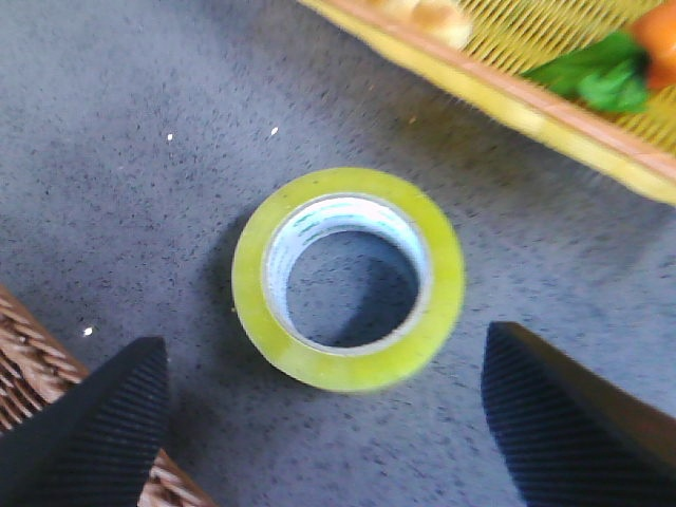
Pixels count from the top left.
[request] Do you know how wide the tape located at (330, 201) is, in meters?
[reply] around 0.114 m
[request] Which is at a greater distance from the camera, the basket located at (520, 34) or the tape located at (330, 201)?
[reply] the basket
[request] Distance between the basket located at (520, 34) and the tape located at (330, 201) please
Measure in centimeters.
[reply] around 17.1 cm
